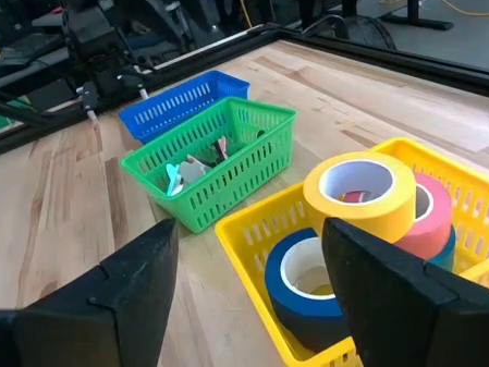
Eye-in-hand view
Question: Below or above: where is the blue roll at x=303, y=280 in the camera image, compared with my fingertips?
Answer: In the camera image, the blue roll at x=303, y=280 is below the fingertips.

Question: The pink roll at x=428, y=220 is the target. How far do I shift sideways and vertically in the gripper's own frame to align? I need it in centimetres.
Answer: To line the gripper up with the pink roll at x=428, y=220 in its own frame, it should move 10.5 centimetres right and 3.9 centimetres down.

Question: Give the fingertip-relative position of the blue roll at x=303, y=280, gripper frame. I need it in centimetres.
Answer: 3.7 centimetres right, 7.6 centimetres down and 7.5 centimetres forward to get there.

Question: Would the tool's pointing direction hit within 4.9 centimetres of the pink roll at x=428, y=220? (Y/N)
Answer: N

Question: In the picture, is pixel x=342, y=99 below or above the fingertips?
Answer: Pixel x=342, y=99 appears above the fingertips in the picture.

